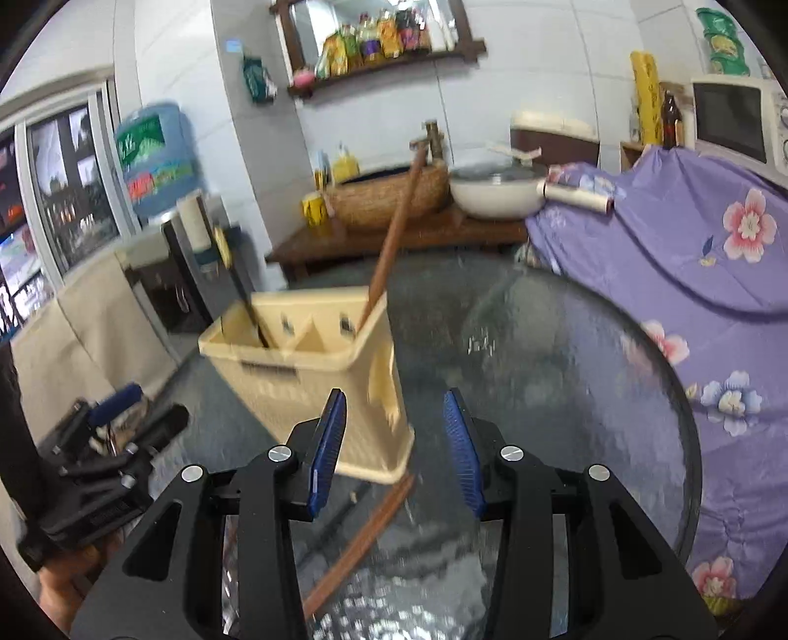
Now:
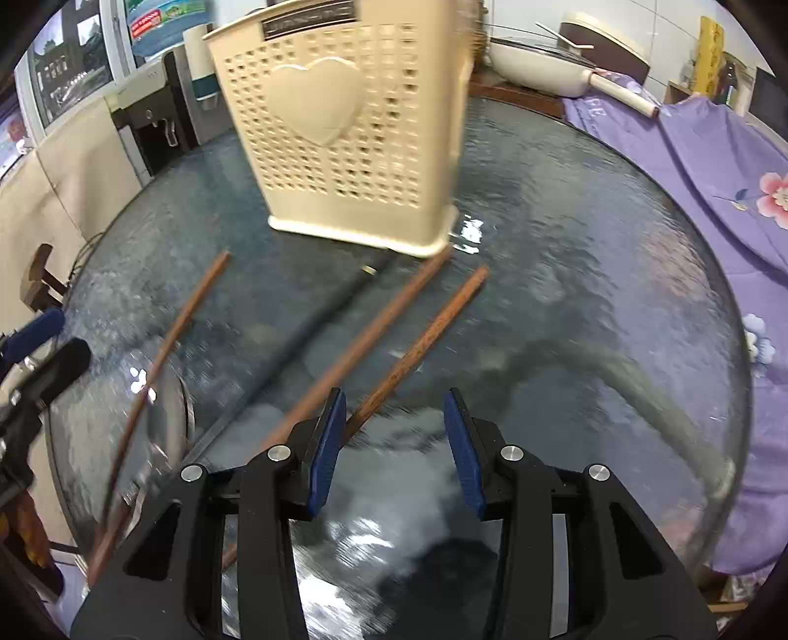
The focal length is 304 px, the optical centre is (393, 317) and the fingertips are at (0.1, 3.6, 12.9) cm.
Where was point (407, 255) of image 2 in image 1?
[379, 483]
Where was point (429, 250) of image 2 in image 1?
[396, 475]
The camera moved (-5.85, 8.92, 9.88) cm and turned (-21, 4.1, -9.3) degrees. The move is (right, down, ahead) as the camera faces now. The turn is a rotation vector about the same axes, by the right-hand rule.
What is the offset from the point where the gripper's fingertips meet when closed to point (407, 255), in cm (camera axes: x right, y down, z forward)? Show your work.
In image 1: (379, 483)
Lens distortion: too large to triangulate
Depth ≈ 19.0 cm
Right of the camera = (x − centre x) × depth ÷ focal length = (407 − 393) × 19.0 ÷ 304 = 0.9 cm
Down from the camera = (y − centre y) × depth ÷ focal length = (255 − 317) × 19.0 ÷ 304 = -3.9 cm
Offset = (right, down, depth) − fingertips = (0.9, -3.9, 19.0) − (0.1, 3.6, 12.9) = (0.8, -7.5, 6.1) cm
Between the fingers? no
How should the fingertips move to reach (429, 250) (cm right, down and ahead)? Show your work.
In image 1: (396, 475)
Lens distortion: too large to triangulate
Depth ≈ 18.4 cm
Right of the camera = (x − centre x) × depth ÷ focal length = (429 − 393) × 18.4 ÷ 304 = 2.2 cm
Down from the camera = (y − centre y) × depth ÷ focal length = (250 − 317) × 18.4 ÷ 304 = -4.1 cm
Offset = (right, down, depth) − fingertips = (2.2, -4.1, 18.4) − (0.1, 3.6, 12.9) = (2.1, -7.7, 5.5) cm
Between the fingers? no
